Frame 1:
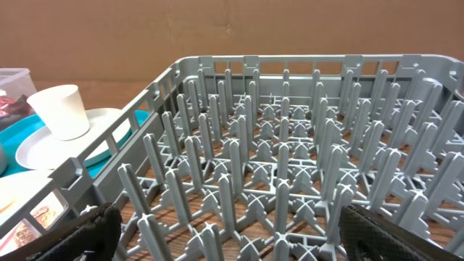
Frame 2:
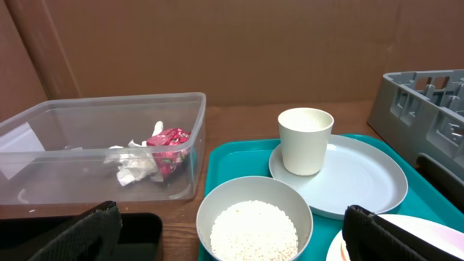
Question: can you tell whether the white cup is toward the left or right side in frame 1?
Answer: Left.

